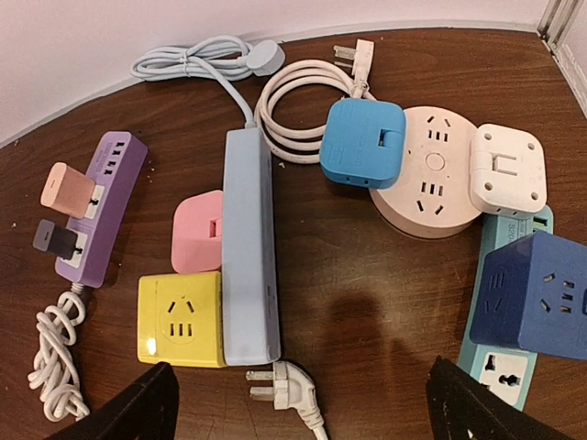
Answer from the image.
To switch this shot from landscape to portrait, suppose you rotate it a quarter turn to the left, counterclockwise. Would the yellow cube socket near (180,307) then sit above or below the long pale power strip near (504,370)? Below.
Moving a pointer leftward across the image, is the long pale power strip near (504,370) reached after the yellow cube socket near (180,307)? No.
